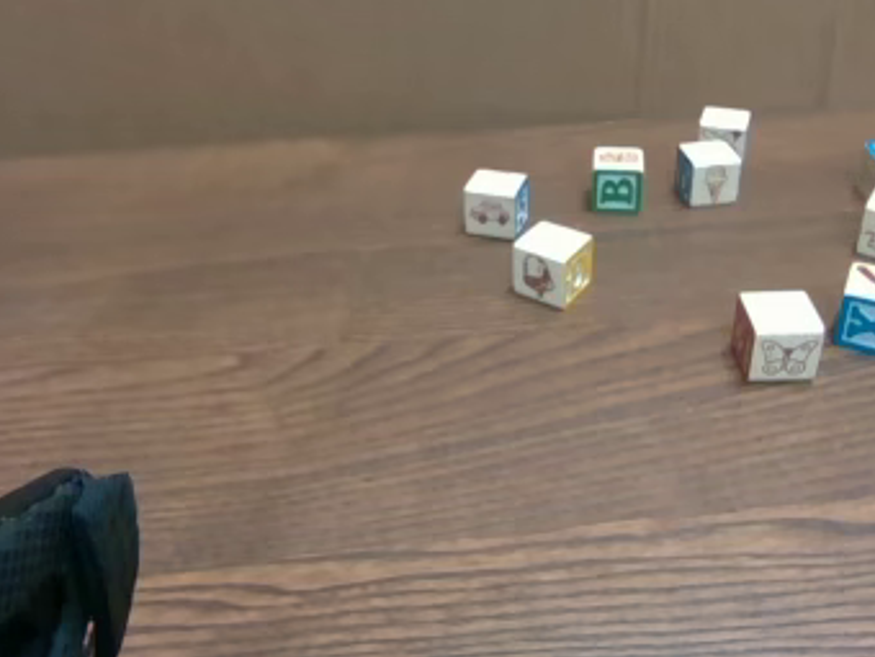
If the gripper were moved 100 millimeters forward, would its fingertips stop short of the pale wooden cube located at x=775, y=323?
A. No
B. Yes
B
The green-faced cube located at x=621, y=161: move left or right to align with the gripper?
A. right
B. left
B
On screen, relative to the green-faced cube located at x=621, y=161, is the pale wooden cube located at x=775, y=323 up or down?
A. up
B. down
B
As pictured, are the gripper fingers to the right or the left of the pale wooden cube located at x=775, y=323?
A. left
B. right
A
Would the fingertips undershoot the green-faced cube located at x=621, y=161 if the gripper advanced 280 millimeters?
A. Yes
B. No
A
